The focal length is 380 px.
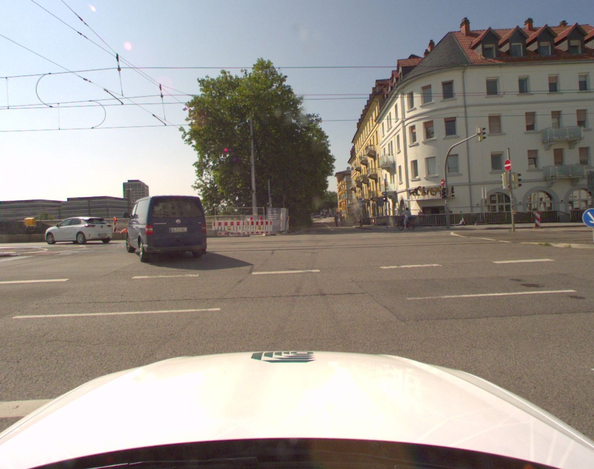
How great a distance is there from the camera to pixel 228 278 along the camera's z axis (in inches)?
331

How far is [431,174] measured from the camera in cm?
3680

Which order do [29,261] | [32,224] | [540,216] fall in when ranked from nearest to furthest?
[29,261]
[540,216]
[32,224]

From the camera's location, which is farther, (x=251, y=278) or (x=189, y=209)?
(x=189, y=209)

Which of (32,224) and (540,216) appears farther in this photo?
(32,224)

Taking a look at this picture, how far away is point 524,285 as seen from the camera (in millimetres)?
7229

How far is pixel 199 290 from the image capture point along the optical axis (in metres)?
7.24

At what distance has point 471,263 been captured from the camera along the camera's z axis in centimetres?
963

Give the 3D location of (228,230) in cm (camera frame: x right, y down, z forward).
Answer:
(-552, -33, 2985)

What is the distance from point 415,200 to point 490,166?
7.10 metres

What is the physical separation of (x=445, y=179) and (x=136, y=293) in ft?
89.1

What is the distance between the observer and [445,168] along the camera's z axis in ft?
117

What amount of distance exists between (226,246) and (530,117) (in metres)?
33.0

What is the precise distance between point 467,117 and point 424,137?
3.96m

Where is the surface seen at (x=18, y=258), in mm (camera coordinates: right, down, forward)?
(-9458, 786, 12452)

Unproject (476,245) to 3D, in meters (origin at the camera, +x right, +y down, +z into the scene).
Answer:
(5.99, 0.33, 13.27)

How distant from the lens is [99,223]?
19202mm

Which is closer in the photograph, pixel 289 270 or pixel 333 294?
pixel 333 294

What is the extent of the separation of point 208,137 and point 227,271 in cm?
2948

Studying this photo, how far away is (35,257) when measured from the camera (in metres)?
12.5

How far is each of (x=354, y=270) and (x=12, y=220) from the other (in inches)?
1407

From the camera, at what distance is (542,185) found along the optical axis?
116 feet

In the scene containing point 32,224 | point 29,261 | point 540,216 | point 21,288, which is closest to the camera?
point 21,288
